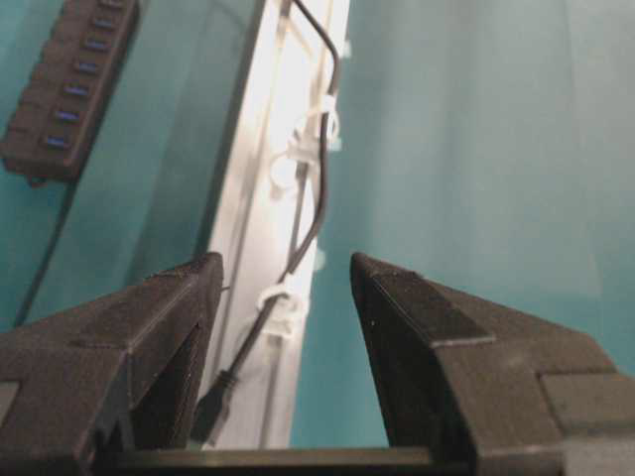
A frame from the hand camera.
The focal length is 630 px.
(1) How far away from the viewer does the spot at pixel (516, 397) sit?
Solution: 7.4 cm
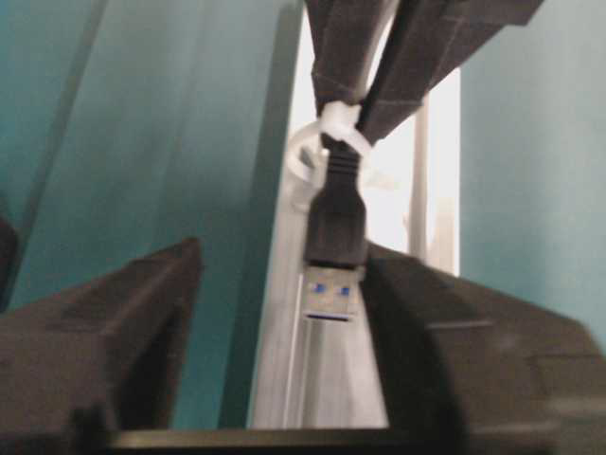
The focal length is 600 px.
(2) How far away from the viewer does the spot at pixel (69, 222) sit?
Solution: 21.7 cm
